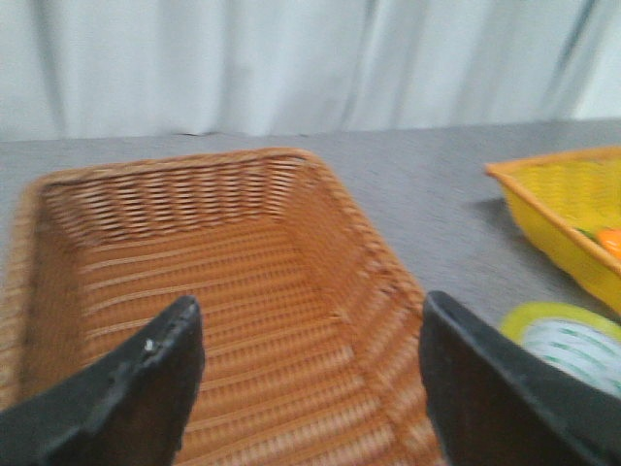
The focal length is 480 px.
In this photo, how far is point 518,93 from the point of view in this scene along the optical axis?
0.727m

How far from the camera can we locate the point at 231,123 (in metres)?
0.601

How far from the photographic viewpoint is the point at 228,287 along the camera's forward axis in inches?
14.52

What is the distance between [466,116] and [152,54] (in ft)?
1.472

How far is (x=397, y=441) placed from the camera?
0.943 ft

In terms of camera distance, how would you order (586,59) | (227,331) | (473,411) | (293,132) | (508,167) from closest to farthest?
(473,411), (227,331), (508,167), (293,132), (586,59)

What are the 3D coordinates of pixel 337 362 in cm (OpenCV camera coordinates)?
(1.8, 10.1, 32.6)

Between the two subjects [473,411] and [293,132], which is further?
[293,132]

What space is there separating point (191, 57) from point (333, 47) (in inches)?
6.32

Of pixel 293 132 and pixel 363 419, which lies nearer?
pixel 363 419

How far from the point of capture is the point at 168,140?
0.566 meters

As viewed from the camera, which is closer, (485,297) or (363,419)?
(363,419)

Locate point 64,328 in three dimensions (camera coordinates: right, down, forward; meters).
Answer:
(-0.155, 0.072, 0.303)

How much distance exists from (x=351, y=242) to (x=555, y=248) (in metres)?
0.197

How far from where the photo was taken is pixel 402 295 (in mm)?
314

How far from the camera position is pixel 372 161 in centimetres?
59.0

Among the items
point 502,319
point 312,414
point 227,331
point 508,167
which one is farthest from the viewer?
point 508,167

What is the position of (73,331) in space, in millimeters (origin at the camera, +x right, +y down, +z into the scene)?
(-154, 76, 312)

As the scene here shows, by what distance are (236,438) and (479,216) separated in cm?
35.3

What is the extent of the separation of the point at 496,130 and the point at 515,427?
2.315ft

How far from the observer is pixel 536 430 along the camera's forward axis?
69 millimetres

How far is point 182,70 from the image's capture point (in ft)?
1.746
